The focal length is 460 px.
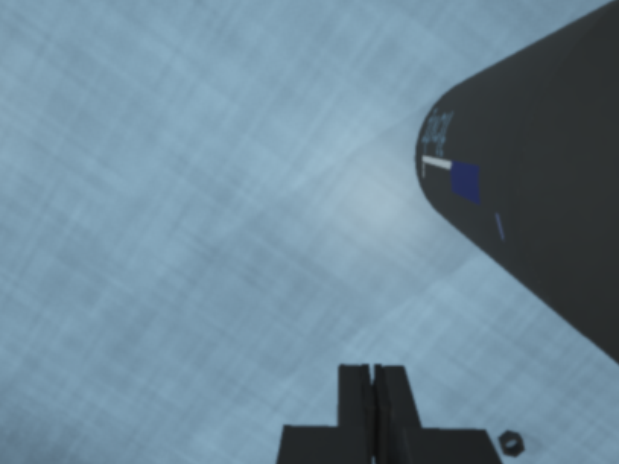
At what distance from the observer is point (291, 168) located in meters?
0.186

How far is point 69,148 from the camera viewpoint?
7.57 inches

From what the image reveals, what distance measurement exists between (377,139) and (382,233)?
3.8 cm

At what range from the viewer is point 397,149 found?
0.592ft

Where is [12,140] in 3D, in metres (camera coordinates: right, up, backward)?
(-0.119, 0.037, -0.194)

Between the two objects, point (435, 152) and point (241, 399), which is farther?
point (241, 399)

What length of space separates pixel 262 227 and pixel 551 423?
0.504ft

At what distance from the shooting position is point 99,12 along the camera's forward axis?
18.1 centimetres

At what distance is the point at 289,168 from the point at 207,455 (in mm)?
139

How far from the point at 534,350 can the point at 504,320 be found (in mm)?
20

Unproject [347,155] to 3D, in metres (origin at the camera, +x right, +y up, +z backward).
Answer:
(0.015, 0.030, -0.183)

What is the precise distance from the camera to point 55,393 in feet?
0.706

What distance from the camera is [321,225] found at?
18.9 centimetres

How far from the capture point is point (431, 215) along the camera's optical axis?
0.604 ft

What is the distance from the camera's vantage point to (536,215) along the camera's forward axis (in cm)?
6.2
